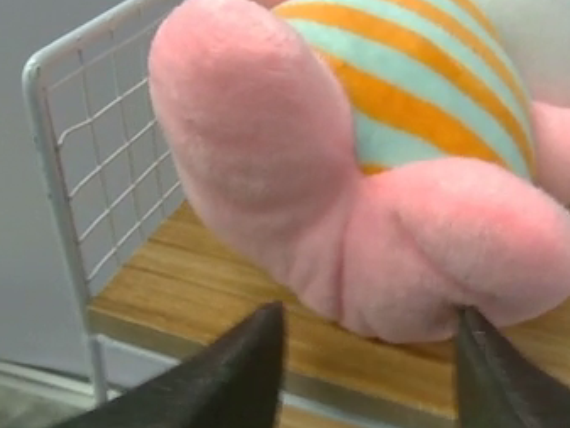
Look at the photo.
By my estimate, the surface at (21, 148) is 49 centimeters from the camera.
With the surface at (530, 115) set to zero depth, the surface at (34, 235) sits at 38 centimeters.
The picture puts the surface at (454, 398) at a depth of 16 centimeters.
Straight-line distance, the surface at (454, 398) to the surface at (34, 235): 46 centimeters.
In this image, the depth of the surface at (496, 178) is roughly 12 centimeters.
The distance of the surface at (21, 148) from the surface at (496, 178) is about 43 centimeters.
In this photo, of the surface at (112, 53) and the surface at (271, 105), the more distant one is the surface at (112, 53).
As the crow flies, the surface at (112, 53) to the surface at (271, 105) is 32 centimeters.
